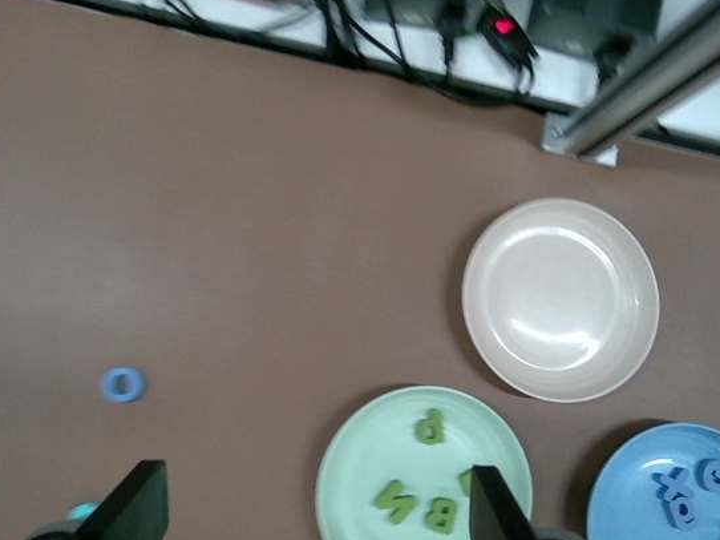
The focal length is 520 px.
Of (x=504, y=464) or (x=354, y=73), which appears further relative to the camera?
(x=354, y=73)

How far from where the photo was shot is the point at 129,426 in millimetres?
451

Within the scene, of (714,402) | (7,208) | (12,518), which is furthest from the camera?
(714,402)

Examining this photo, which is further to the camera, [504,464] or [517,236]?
[517,236]

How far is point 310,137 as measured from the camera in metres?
0.510

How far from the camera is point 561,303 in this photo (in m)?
0.506

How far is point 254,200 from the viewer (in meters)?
0.495

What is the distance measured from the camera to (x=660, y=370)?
51.0cm

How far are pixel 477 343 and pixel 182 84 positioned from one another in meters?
0.377

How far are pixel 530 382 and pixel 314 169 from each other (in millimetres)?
289

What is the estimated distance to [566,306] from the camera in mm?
506

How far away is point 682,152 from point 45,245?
642 millimetres

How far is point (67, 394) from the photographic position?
45.0cm

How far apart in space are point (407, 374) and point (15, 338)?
358 millimetres

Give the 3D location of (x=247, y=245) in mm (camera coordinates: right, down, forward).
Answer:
(-106, -23, 487)

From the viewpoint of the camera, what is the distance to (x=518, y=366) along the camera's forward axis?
486 millimetres

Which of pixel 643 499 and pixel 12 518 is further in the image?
pixel 643 499

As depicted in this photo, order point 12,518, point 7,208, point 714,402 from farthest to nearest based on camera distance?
point 714,402 → point 7,208 → point 12,518

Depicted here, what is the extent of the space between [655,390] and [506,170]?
26.3 centimetres

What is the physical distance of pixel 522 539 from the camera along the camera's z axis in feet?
0.366

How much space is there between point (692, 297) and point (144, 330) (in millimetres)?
542

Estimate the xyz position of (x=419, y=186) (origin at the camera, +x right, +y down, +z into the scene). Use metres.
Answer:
(0.058, -0.081, 0.513)

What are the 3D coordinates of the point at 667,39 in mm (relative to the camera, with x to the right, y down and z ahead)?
(204, -153, 350)
